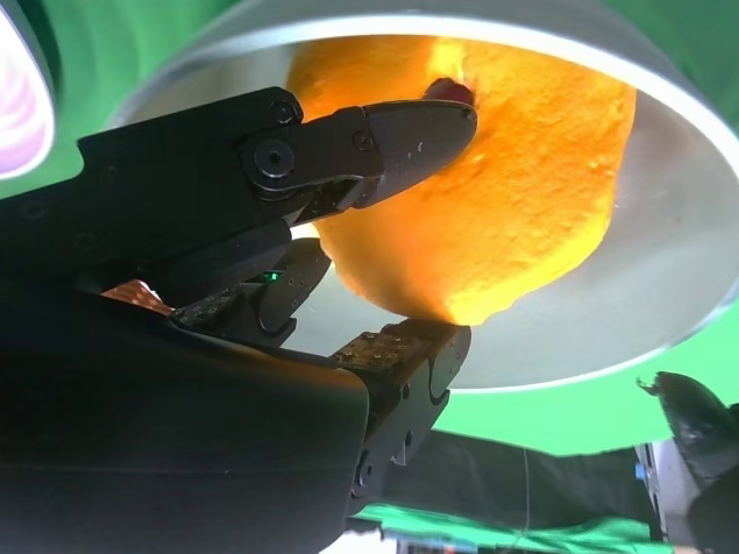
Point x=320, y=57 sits 4.4 in from the camera.
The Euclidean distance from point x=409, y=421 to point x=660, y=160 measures 4.6 in.
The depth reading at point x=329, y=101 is 4.8 in.
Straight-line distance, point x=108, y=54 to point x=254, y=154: 6.8 in.
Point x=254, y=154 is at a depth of 3.0 in.
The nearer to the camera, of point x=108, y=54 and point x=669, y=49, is point x=669, y=49.
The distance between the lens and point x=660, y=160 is 5.6 in.
